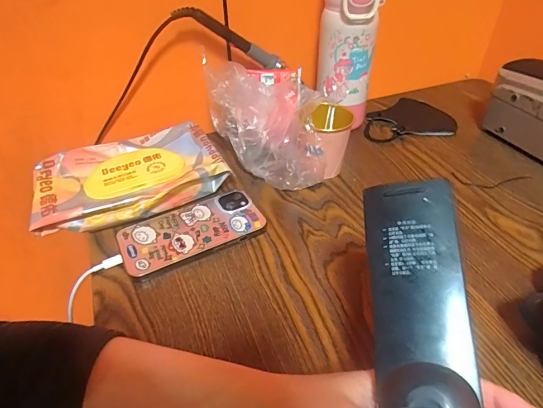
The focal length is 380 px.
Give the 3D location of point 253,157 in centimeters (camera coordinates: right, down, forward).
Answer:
(-2.3, -5.8, 47.5)

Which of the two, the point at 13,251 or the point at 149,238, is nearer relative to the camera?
the point at 149,238

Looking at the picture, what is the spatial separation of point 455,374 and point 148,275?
0.273m

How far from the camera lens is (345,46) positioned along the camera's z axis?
0.471 meters

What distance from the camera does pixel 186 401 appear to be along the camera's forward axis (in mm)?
226

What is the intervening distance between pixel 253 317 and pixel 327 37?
0.357m

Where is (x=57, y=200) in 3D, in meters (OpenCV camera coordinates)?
(-0.226, -0.003, 0.396)

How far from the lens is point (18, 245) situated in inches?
22.01

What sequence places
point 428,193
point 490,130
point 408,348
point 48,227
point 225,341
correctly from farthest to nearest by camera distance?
point 490,130 → point 48,227 → point 225,341 → point 428,193 → point 408,348

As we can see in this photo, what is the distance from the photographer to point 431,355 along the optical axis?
0.625 feet

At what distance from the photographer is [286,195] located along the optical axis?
1.493ft

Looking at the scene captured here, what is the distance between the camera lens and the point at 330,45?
480 millimetres

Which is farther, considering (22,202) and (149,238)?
(22,202)

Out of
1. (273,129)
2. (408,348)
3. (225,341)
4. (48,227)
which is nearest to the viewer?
(408,348)

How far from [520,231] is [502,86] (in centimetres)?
21.6

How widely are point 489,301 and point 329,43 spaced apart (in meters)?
0.347

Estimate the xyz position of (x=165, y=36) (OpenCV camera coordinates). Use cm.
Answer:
(-12.9, -20.3, 45.5)

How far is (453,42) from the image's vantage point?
0.696m

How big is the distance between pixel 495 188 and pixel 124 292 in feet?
1.412

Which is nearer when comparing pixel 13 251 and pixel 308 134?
pixel 308 134

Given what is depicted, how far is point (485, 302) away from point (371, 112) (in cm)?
34.6

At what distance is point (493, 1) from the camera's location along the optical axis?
64.0 cm

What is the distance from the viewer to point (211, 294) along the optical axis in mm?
346
